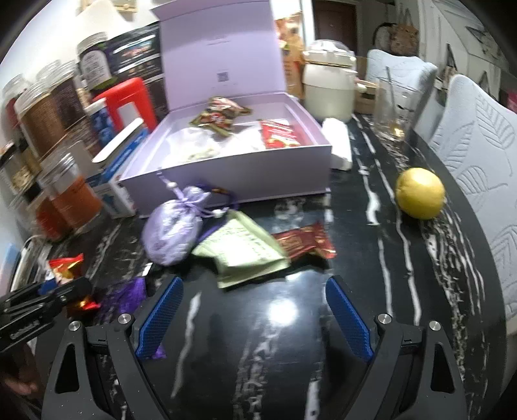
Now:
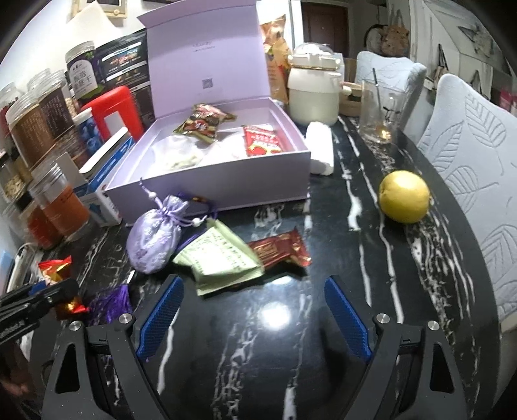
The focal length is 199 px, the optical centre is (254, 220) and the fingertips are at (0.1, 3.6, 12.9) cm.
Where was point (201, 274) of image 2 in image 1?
[225, 265]
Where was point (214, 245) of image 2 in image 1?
[236, 236]
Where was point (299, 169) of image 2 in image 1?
[319, 163]
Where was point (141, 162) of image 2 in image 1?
[156, 154]
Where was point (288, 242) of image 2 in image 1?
[311, 235]
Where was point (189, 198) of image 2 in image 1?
[209, 189]
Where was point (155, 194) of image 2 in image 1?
[174, 184]
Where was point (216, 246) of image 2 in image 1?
[239, 238]
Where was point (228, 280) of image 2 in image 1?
[252, 272]
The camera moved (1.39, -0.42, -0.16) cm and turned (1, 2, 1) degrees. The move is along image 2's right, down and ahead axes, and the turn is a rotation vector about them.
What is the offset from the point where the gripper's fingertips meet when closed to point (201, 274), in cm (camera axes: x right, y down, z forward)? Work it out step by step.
Match in image 1: (225, 265)
Lens distortion: too large to triangulate
Depth by eye: about 13.6 cm
Right of the camera: about -3.8 cm
Down from the camera: about 3.9 cm
From the fingertips = (right, down, depth) - fingertips = (-3.8, 3.9, 13.6) - (0.1, 3.6, 12.9) = (-3.9, 0.3, 0.7) cm
Between the fingers? maybe
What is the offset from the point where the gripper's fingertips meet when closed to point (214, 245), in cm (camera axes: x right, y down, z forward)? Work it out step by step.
Match in image 1: (236, 236)
Lens distortion: too large to triangulate
Depth by eye: about 15.8 cm
Right of the camera = (x - centre x) * depth / focal length = (214 - 254) * 15.8 / 199 = -3.2 cm
Down from the camera = (y - centre y) * depth / focal length = (245 - 220) * 15.8 / 199 = 2.0 cm
From the fingertips = (right, down, depth) - fingertips = (-3.2, 2.0, 15.8) - (0.1, 3.6, 12.9) = (-3.3, -1.6, 2.9) cm
Between the fingers? no
